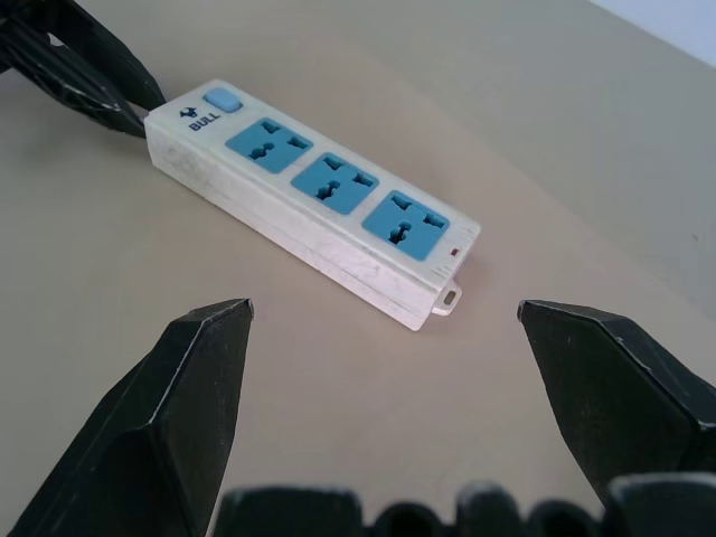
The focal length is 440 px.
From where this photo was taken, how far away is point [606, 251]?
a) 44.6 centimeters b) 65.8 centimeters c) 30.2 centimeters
c
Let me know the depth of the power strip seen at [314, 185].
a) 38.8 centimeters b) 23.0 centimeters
b
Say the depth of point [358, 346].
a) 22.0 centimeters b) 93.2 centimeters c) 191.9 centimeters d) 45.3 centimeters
a
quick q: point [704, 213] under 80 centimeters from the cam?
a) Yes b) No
a
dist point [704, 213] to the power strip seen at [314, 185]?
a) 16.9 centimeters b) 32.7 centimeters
b
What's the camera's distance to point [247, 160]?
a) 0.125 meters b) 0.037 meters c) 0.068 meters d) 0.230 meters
d
